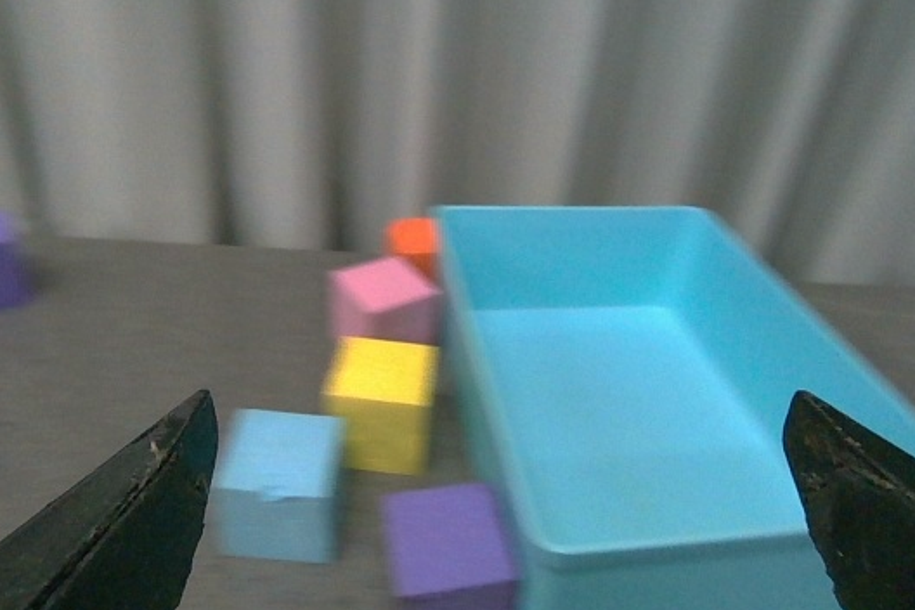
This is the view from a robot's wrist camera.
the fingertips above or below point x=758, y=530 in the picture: Above.
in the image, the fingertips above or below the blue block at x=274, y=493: Above.
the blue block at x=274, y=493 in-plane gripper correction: Left by 0.090 metres, down by 0.216 metres.
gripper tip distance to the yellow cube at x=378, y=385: 0.328 metres.
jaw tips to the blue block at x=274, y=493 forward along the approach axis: 0.171 metres.
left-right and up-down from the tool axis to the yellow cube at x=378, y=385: Left by 0.041 metres, down by 0.210 metres.
